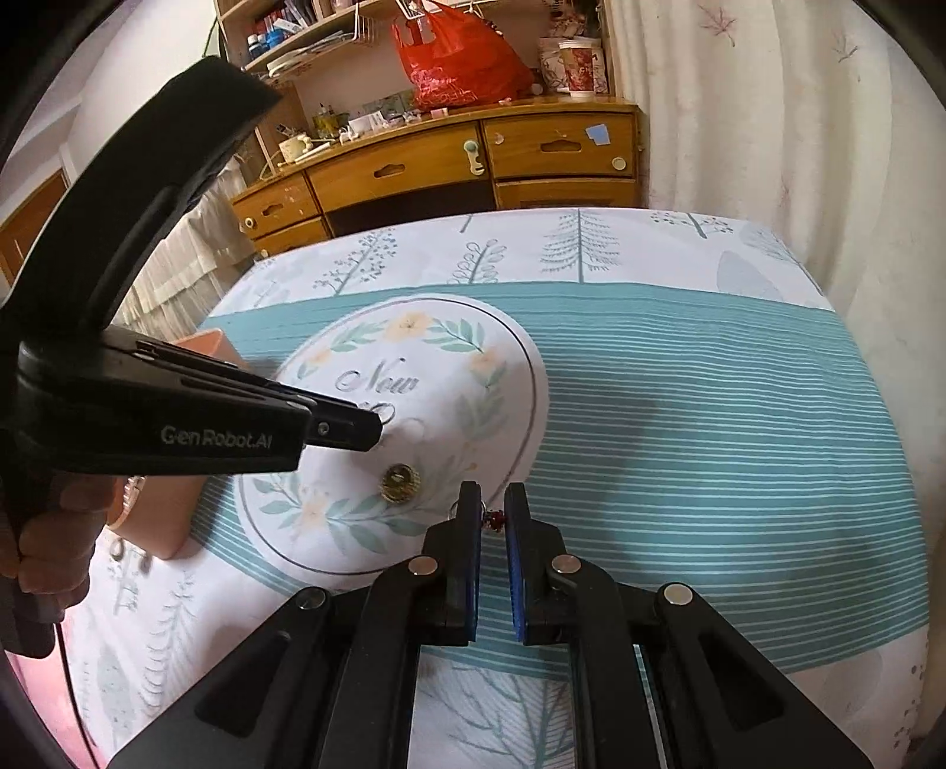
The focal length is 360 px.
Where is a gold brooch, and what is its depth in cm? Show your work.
Pixel: (401, 482)
Endpoints: (389, 501), (410, 467)
Span in the image = sqrt((410 - 389)^2 + (501 - 467)^2) = 40 px
True span ≈ 1.8 cm
Depth = focal length * true span / span in the image = 360 * 1.8 / 40 = 16.2 cm
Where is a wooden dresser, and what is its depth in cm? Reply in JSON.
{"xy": [473, 160], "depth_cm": 72.1}
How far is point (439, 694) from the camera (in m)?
0.106
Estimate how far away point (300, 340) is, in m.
0.261
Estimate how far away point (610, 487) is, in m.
0.148
